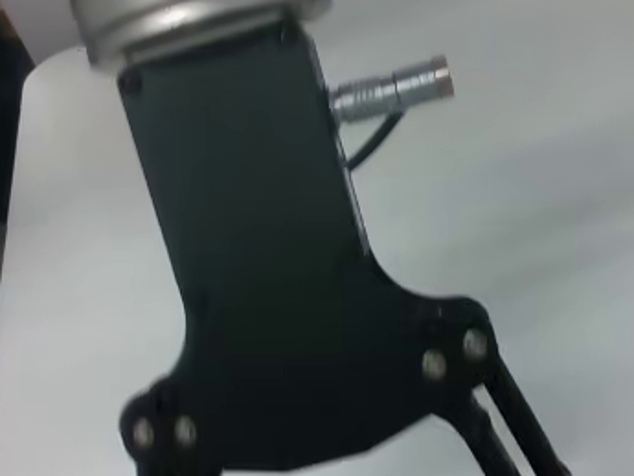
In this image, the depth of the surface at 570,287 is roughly 16.7 in.
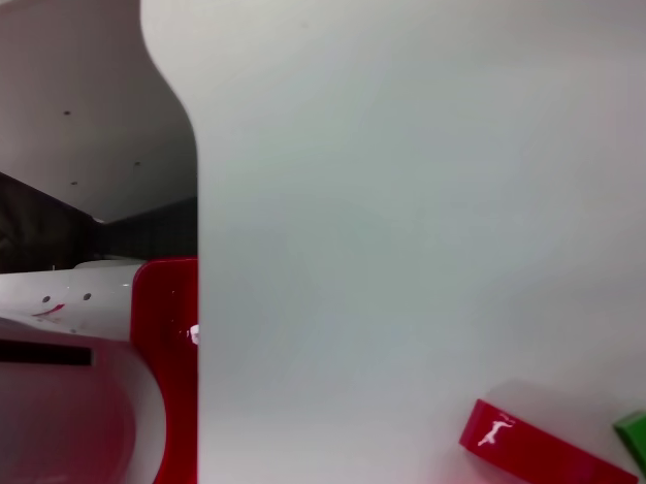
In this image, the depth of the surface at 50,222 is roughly 40.0 in.
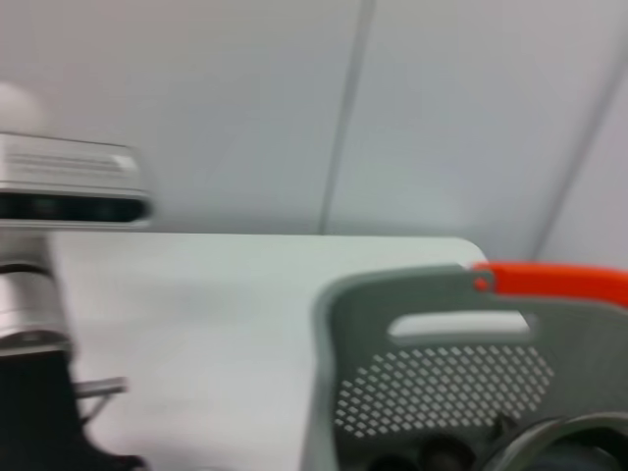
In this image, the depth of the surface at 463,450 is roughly 19.1 in.
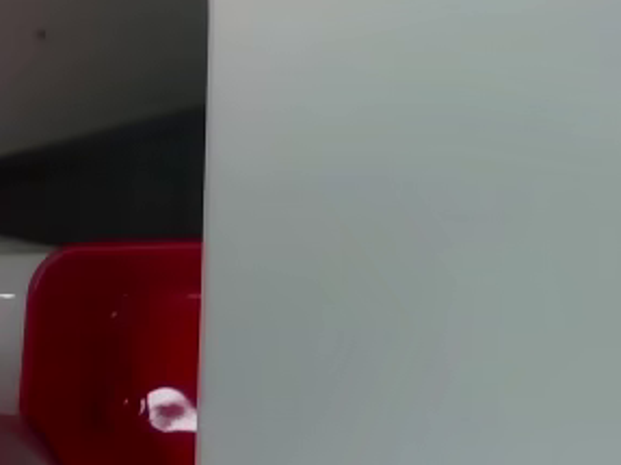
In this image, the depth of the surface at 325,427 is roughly 8.1 in.
